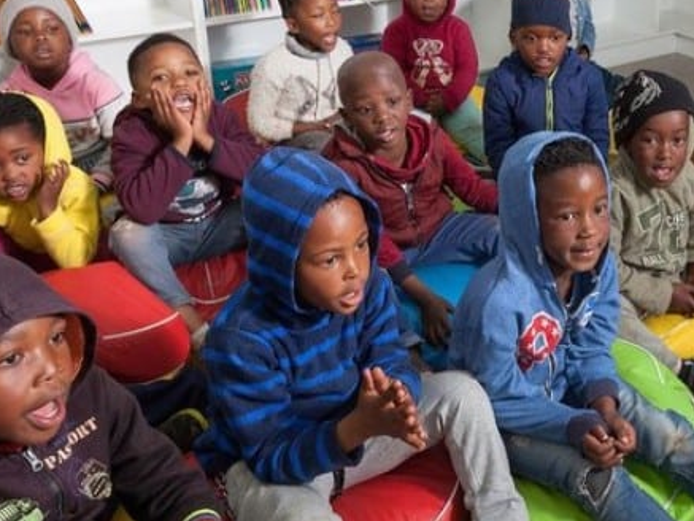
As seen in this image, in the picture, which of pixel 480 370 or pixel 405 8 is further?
pixel 405 8

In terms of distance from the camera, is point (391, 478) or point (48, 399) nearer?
point (48, 399)

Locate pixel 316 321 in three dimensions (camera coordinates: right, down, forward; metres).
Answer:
(-0.05, 0.11, 1.84)

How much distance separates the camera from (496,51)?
5391 mm

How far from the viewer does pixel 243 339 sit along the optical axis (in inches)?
70.1

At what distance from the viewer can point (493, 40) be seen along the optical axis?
5.37m

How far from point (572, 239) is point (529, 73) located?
159 cm

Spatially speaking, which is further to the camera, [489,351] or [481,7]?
[481,7]

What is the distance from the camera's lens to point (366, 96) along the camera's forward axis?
9.18 ft

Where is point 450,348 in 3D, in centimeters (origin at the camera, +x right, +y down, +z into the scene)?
(23, 19, 214)

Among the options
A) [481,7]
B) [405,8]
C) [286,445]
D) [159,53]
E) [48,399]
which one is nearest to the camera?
[48,399]

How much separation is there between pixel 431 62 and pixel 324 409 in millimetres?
2456

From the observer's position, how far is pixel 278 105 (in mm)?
3654

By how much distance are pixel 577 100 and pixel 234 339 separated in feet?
6.88

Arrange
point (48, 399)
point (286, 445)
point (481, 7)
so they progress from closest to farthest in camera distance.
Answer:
point (48, 399), point (286, 445), point (481, 7)

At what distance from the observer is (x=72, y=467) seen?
4.98 ft

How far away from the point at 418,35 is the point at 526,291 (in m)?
2.28

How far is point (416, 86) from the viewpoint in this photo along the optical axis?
401 cm

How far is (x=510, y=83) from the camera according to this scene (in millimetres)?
3418

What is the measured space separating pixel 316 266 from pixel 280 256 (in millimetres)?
64

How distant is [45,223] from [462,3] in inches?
121

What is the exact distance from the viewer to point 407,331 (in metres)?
2.53

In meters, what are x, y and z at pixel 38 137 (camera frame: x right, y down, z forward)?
(-0.81, -0.33, 2.88)
